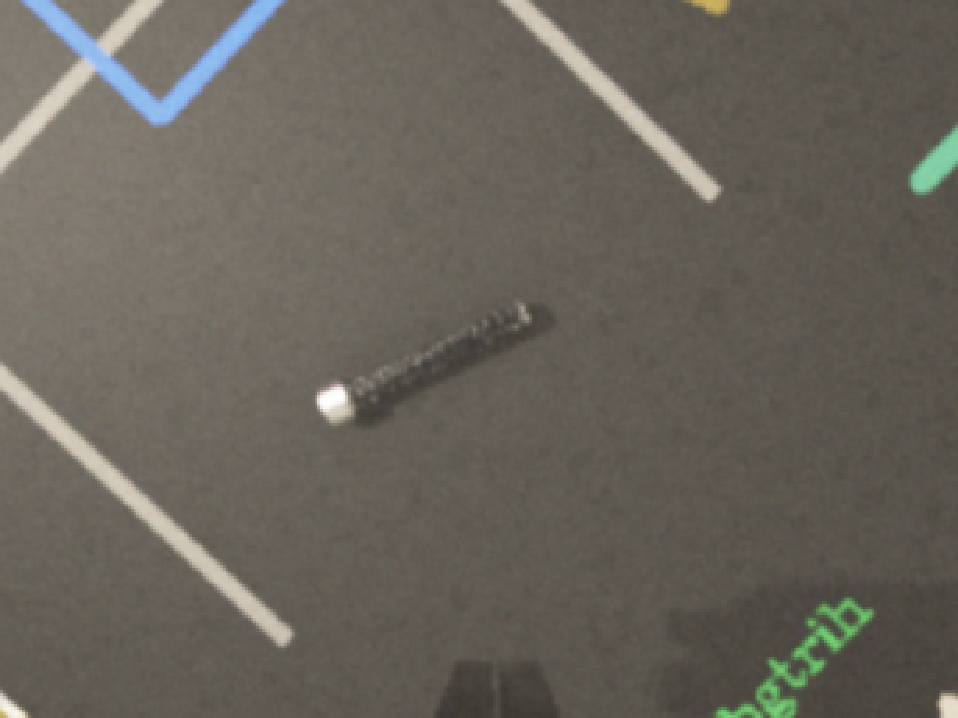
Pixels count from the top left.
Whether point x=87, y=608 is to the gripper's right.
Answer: no
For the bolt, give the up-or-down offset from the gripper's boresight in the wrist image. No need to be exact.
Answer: Nudge it 44 millimeters up.
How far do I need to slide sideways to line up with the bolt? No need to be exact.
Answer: About 17 millimeters left.
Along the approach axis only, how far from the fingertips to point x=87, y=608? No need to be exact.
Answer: Around 46 millimeters to go.
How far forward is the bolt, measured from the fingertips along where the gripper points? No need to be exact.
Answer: Looks like 38 millimeters.
